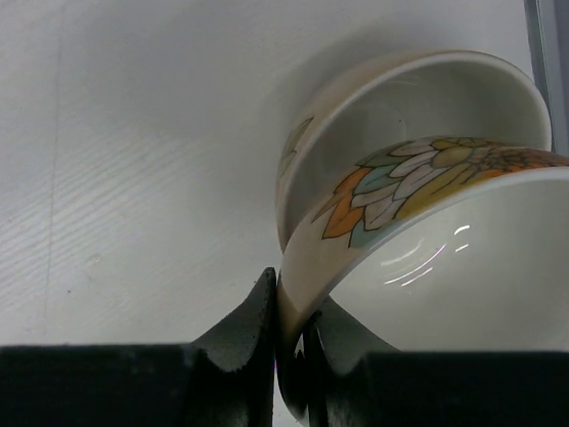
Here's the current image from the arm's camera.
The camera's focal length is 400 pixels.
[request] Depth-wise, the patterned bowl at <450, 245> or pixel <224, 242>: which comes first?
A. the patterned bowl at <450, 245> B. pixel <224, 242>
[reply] A
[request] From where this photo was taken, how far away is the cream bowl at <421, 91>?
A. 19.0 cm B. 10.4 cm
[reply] A
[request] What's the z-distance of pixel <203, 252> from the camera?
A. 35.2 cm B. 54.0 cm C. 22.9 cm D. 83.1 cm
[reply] C
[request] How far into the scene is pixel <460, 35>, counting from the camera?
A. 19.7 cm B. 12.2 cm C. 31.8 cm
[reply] A
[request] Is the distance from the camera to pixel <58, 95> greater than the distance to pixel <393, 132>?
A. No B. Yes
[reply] A
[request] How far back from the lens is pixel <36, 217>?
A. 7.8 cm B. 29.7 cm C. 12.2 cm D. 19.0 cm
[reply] D
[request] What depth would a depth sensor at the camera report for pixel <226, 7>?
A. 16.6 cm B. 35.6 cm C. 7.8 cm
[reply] A
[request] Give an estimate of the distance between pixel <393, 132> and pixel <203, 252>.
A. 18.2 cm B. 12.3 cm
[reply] B
